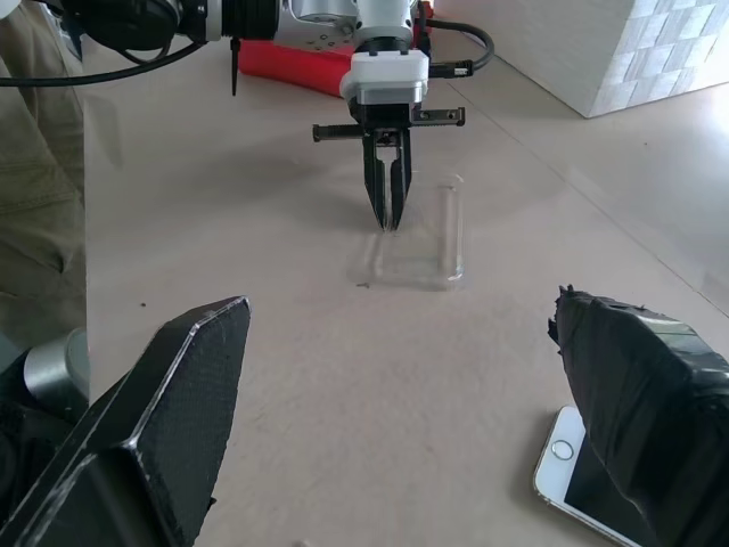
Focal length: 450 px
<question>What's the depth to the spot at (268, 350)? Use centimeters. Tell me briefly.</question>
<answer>About 27.7cm from the camera.</answer>
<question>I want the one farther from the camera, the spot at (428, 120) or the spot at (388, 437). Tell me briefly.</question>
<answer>Looks like the spot at (428, 120).</answer>
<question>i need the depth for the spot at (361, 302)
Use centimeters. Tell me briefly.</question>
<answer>Close to 30.5cm.</answer>
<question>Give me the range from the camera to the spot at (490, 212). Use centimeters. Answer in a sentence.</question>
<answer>The spot at (490, 212) sits about 36.4cm away.</answer>
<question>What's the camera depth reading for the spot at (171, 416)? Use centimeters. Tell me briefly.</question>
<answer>6.5cm from the camera.</answer>
